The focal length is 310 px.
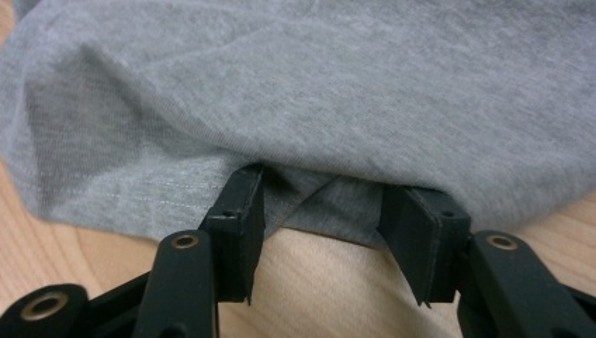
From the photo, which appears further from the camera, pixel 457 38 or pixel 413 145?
pixel 457 38

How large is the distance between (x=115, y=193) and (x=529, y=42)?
0.169 metres

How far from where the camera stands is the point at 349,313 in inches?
3.92

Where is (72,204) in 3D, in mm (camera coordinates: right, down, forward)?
(-86, 14, 116)

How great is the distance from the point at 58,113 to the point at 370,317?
0.126 m

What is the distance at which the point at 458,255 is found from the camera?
0.067 m

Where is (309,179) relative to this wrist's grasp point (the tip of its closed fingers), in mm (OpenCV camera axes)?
(-5, -3, -21)

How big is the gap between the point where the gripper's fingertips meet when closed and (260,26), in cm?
7.1

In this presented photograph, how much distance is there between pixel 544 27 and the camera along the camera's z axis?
0.117 metres

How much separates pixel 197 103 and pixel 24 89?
0.060 m

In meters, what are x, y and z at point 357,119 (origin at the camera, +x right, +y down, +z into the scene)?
(0.020, -0.016, 0.101)

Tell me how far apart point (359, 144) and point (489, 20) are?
0.084 meters

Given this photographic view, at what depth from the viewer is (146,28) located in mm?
106

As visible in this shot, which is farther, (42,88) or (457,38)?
(457,38)

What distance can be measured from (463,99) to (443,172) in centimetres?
4.5

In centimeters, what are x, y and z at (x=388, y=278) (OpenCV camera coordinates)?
(3.1, 3.7, 10.4)

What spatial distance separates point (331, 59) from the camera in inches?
4.70

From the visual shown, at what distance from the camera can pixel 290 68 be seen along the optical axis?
0.113 metres

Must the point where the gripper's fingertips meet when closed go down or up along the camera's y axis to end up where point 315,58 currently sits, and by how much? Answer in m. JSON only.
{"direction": "up", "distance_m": 0.050}

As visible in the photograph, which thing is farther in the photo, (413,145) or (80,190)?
(80,190)

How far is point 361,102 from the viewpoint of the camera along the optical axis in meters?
0.105

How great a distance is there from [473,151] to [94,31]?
12.8 cm

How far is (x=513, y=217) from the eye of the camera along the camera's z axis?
8.3 centimetres

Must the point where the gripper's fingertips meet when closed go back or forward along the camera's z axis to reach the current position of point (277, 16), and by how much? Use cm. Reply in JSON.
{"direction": "forward", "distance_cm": 2.6}

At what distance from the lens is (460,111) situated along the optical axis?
0.348 feet
